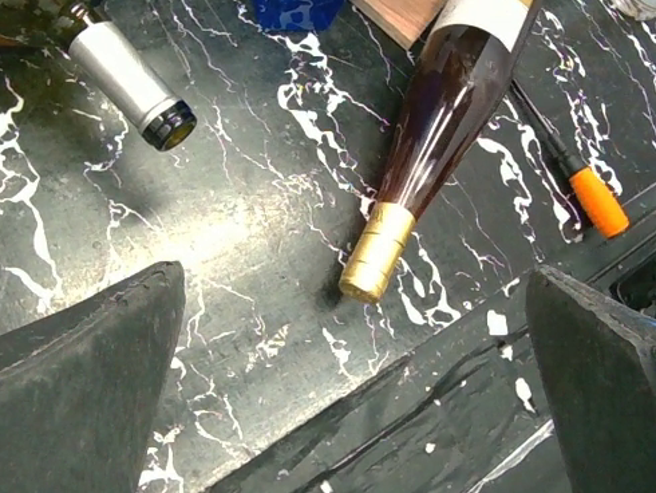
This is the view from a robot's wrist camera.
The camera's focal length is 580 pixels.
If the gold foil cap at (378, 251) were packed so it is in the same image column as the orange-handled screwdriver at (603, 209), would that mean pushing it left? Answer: no
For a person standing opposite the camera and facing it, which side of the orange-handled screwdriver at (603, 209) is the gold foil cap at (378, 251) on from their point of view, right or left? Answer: right
